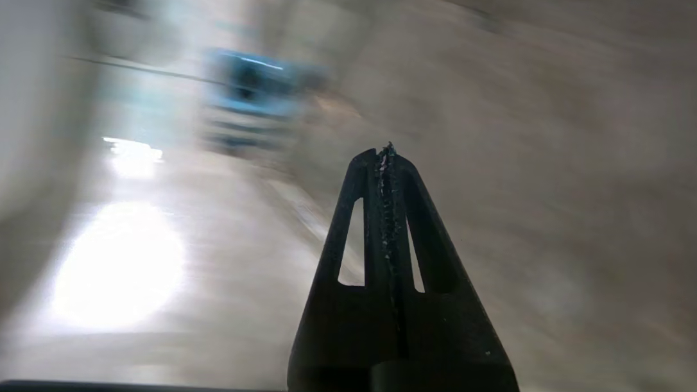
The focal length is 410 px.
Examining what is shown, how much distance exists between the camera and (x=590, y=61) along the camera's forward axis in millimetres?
1210

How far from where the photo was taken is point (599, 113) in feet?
3.770

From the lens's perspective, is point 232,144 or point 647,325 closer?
point 232,144

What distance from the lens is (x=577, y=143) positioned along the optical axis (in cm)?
109.1

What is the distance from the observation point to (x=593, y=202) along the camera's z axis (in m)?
1.044

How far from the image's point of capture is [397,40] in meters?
0.980

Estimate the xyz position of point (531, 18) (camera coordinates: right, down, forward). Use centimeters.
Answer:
(52.7, -51.3, 117.8)

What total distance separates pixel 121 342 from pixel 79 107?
39.9 cm

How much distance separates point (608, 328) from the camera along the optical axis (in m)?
0.933

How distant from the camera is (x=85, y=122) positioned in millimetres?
679

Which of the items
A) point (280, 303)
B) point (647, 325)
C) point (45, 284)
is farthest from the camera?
point (647, 325)

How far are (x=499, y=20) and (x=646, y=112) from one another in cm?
52.4

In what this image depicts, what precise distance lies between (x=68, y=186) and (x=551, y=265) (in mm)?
976

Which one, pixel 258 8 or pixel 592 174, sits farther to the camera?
pixel 592 174

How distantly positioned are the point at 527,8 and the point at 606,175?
51.8 cm

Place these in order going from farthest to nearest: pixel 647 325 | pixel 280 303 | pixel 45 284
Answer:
pixel 647 325 > pixel 280 303 > pixel 45 284

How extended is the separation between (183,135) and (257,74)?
20.8 centimetres

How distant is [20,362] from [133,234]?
223mm

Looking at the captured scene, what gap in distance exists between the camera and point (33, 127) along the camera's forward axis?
640mm

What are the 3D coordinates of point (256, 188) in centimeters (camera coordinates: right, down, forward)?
(-17.6, -1.4, 77.1)

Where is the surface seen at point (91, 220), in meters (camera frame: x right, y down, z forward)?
(-0.413, 0.039, 0.643)

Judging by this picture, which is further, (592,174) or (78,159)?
(592,174)

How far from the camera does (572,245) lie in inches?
38.65
